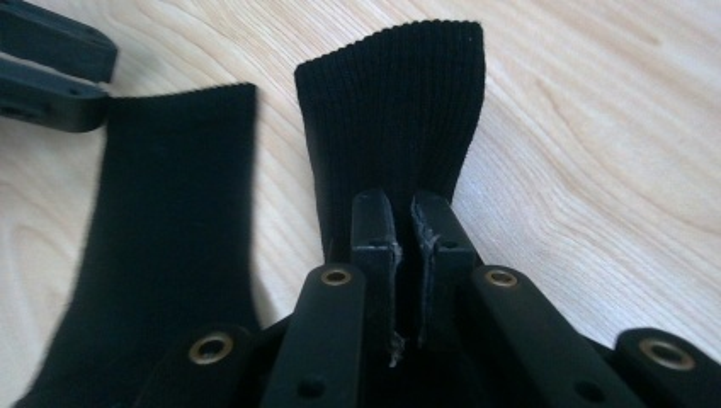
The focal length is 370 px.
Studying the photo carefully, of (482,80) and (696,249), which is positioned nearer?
(482,80)

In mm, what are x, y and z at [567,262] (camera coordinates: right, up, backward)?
(81, -23, -143)

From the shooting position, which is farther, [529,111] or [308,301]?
[529,111]

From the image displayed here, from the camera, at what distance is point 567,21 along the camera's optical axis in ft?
0.60

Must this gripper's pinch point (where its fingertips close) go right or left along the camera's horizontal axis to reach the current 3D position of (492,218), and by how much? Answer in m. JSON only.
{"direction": "right", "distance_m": 0.046}

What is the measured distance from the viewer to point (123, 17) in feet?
0.67

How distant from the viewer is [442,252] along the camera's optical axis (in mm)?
75

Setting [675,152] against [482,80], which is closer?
[482,80]

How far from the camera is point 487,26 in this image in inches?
7.26

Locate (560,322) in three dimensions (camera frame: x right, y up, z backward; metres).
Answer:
(0.033, -0.019, -0.059)

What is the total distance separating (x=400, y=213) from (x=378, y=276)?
2.6 cm

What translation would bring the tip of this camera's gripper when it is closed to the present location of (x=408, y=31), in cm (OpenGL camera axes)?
(0.6, 6.1, 0.0)

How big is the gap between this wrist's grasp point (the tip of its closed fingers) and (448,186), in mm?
23

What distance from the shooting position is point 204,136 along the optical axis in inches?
6.66

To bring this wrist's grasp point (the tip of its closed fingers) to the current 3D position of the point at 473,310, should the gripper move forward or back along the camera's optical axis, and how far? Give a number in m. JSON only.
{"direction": "back", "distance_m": 0.044}

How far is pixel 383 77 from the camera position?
0.352ft

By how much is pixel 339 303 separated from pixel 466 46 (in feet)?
0.29

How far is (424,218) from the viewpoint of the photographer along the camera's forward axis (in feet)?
0.29

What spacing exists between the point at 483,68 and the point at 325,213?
67 millimetres

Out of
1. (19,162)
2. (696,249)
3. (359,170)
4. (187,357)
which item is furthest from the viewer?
(19,162)

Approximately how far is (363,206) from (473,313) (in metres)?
0.04

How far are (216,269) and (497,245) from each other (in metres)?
0.11

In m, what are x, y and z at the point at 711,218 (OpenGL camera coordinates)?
(0.140, -0.005, -0.146)

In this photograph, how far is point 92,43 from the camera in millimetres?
159

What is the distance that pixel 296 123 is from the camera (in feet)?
0.57

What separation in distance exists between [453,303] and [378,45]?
3.05 inches

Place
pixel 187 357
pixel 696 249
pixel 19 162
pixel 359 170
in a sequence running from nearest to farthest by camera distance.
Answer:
pixel 187 357
pixel 359 170
pixel 696 249
pixel 19 162
